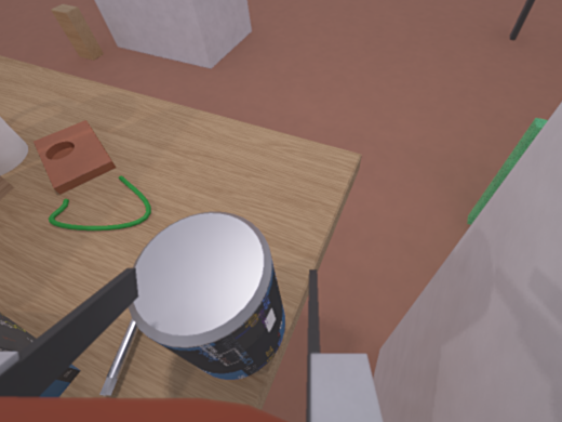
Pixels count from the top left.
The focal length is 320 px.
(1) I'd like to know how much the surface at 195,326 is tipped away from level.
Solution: roughly 0°
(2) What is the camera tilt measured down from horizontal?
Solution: roughly 56°
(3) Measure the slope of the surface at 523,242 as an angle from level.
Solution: roughly 90°
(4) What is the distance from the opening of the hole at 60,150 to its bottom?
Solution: roughly 1 cm
